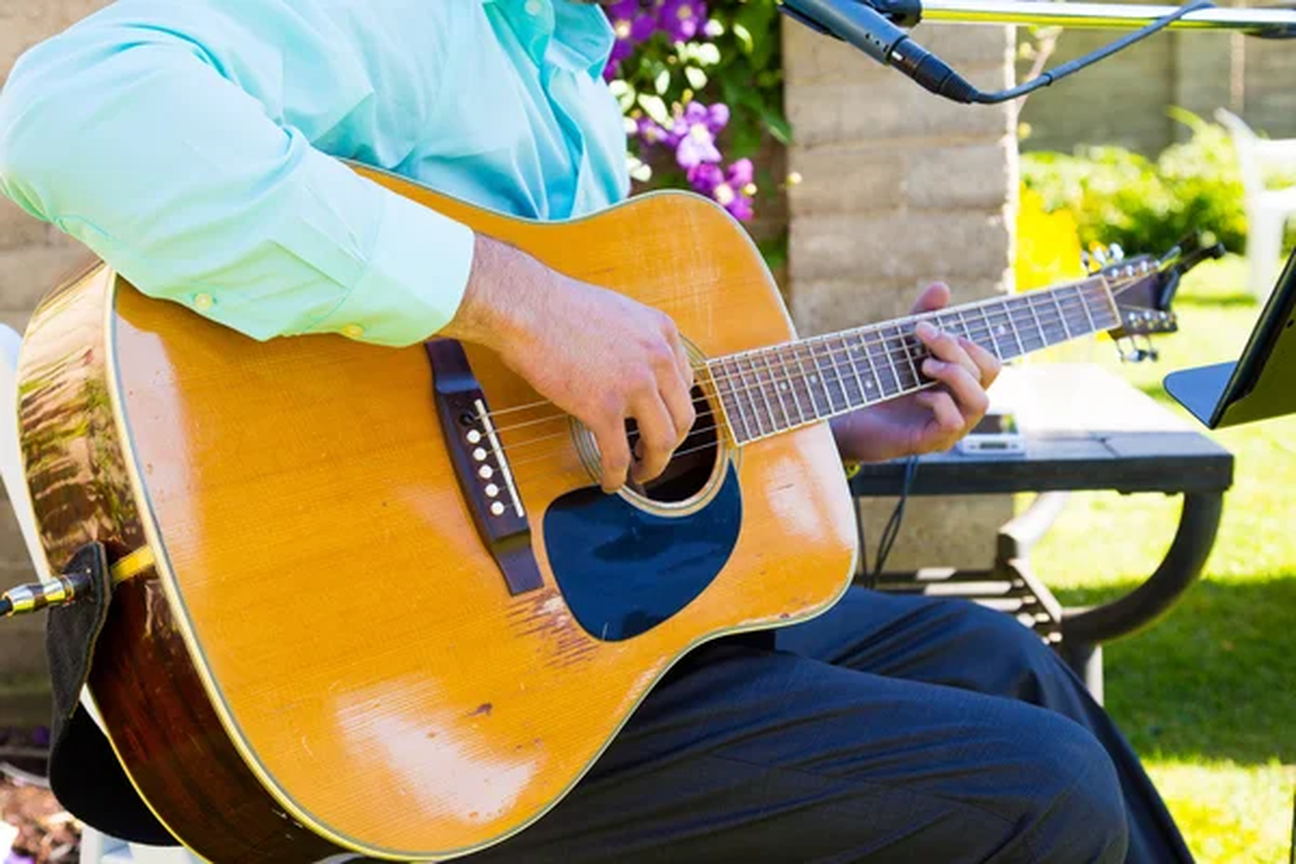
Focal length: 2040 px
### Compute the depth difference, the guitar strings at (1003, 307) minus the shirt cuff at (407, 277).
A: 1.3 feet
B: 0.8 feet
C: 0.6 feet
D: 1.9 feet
A

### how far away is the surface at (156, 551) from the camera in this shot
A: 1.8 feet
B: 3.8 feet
B

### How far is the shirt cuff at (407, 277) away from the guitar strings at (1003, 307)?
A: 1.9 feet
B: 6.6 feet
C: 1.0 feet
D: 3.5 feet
A

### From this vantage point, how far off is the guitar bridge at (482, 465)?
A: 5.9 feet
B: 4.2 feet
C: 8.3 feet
B

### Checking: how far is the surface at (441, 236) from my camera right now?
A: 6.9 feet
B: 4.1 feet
B

